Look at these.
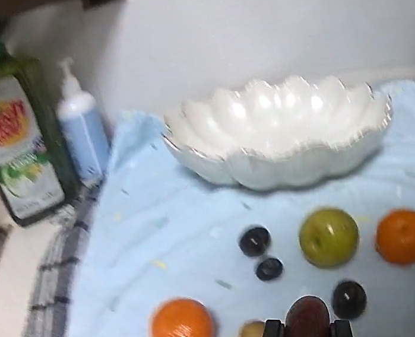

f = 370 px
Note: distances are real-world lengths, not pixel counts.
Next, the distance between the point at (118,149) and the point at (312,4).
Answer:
Roughly 37.7 cm
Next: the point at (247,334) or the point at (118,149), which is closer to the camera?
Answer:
The point at (247,334)
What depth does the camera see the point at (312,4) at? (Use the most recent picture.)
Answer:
Roughly 54.5 cm
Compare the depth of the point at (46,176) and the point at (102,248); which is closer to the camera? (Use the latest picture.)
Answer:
The point at (102,248)
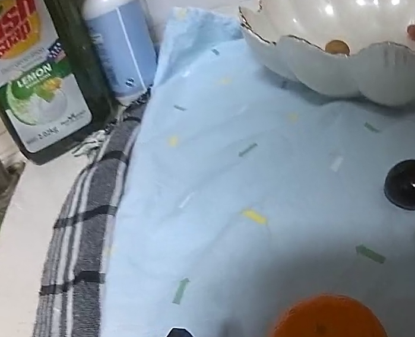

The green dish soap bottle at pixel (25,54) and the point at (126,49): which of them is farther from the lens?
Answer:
The point at (126,49)
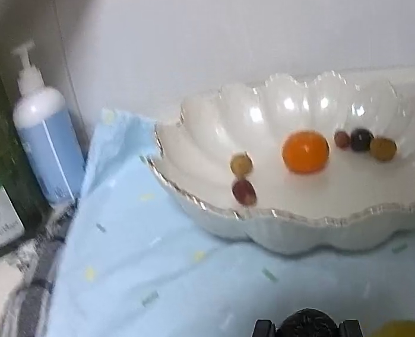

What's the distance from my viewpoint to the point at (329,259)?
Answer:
Roughly 24.9 cm
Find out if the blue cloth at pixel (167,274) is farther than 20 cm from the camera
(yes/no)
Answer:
Yes
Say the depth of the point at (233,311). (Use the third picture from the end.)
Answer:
Roughly 25.6 cm
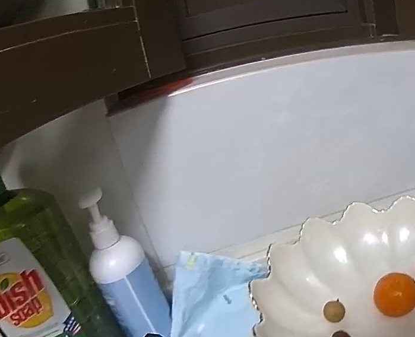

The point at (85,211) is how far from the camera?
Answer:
Roughly 38.3 cm
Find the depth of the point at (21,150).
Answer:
Roughly 36.0 cm
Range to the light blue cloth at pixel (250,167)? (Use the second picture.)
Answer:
Roughly 23.2 cm
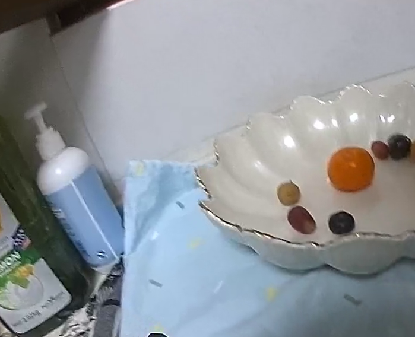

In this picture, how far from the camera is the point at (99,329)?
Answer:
Roughly 27.7 cm
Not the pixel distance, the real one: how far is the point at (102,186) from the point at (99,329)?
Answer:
Roughly 14.0 cm
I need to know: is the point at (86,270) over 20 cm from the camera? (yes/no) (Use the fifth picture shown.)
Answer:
Yes
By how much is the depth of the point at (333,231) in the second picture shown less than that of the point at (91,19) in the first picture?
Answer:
31.7 cm
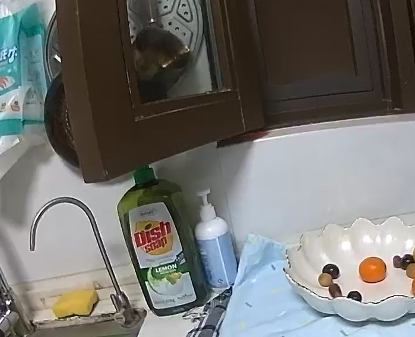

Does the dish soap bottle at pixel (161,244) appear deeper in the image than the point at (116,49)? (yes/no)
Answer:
Yes
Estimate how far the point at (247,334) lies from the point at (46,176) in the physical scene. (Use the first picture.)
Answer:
Roughly 35.5 cm
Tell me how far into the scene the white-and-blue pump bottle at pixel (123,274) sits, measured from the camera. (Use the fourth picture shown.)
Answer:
Roughly 33.2 cm
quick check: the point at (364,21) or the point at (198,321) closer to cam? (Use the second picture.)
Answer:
The point at (198,321)
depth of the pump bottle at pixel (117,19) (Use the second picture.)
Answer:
Roughly 33.5 cm
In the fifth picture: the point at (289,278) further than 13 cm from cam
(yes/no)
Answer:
Yes
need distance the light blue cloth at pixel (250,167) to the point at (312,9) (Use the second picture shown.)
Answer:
Roughly 25.3 cm
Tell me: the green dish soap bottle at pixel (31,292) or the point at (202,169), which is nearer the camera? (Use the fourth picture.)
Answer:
The green dish soap bottle at pixel (31,292)
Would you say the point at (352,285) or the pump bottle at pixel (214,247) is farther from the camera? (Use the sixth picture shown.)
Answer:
The pump bottle at pixel (214,247)
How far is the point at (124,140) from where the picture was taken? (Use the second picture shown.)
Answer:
Roughly 30.4 cm
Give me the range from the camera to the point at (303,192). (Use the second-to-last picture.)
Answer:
Roughly 35.0 cm
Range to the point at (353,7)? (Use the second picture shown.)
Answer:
Roughly 38.2 cm
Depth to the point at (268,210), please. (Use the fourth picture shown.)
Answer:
Roughly 40.9 cm
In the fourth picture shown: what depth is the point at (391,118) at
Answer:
Roughly 39.0 cm
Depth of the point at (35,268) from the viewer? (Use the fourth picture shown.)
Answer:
Roughly 28.0 cm
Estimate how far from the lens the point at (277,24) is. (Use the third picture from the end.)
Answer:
Roughly 49.3 cm
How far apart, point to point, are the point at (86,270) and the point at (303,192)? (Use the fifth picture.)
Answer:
Roughly 23.8 cm
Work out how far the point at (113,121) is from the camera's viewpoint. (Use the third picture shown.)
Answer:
Roughly 40.9 cm
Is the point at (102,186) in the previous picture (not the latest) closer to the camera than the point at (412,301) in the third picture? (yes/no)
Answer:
No
